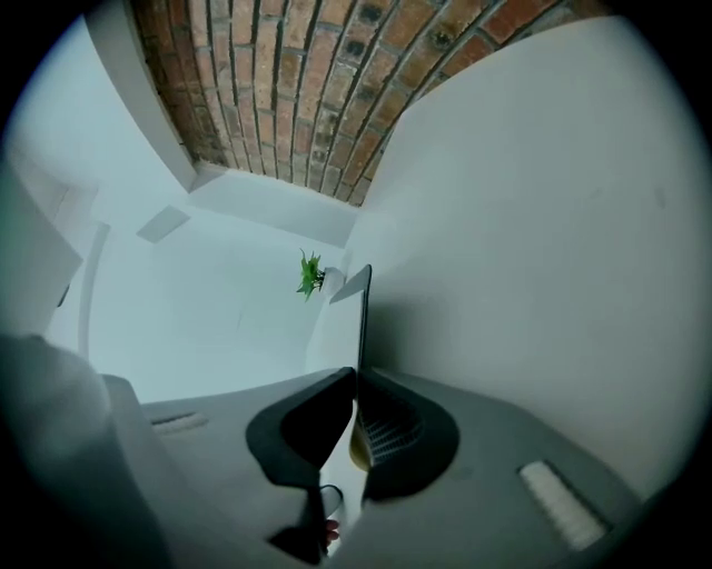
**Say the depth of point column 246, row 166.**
About 51.3 centimeters from the camera.

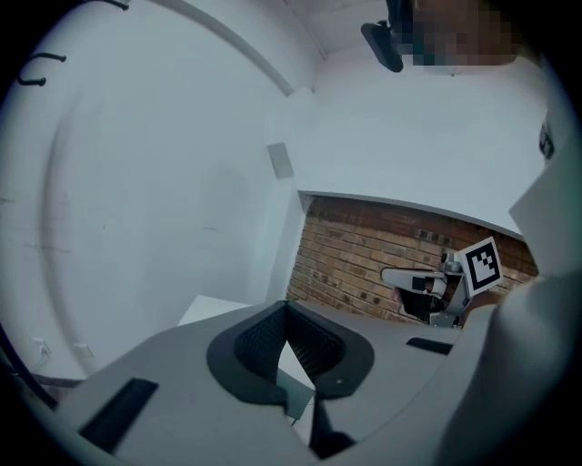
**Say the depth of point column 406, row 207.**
About 61.4 centimeters from the camera.

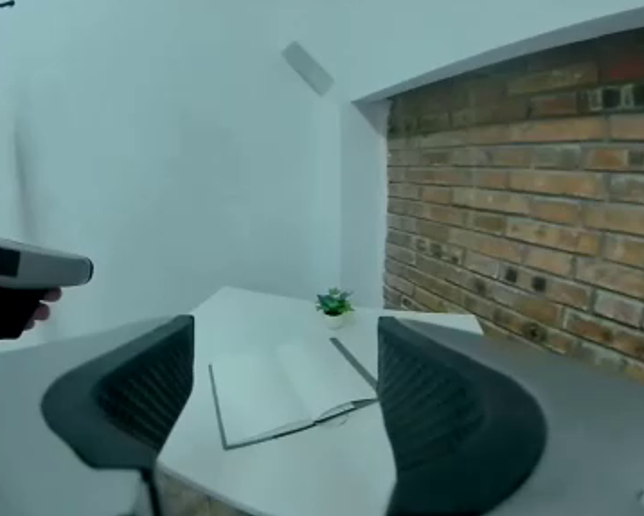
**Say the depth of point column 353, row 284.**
About 112.1 centimeters from the camera.

